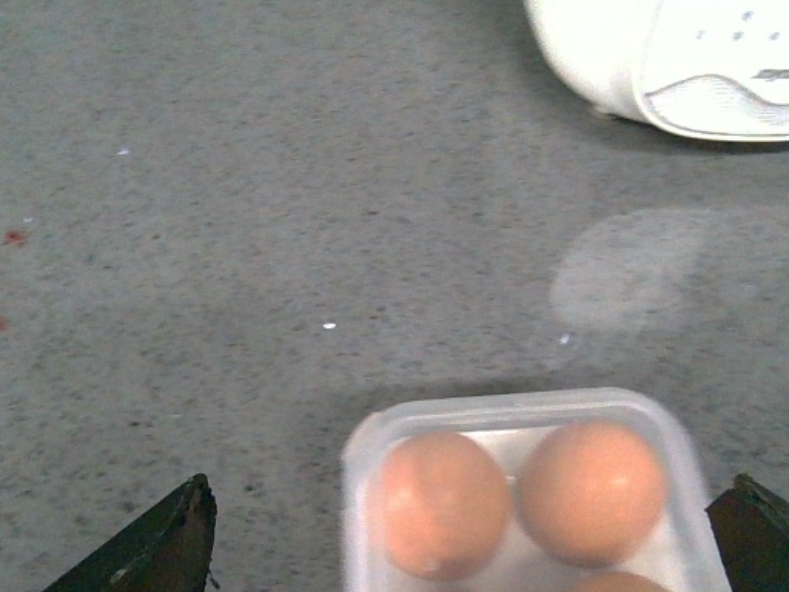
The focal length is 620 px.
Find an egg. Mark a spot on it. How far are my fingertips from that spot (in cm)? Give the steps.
Where the fingertips would meet: at (459, 498), depth ≈ 10.2 cm
Egg: at (594, 481), depth ≈ 16.4 cm
Forward = object depth - fingertip depth = 16.4 - 10.2 = 6.2 cm
Right of the fingertips ≈ 4.2 cm
Down from the fingertips ≈ 0.9 cm
Total distance = √(forward² + right² + down²) = √(6.2² + 4.2² + 0.9²) = 7.5 cm
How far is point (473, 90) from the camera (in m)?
0.343
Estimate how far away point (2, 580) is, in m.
0.204
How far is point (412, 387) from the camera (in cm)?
24.3
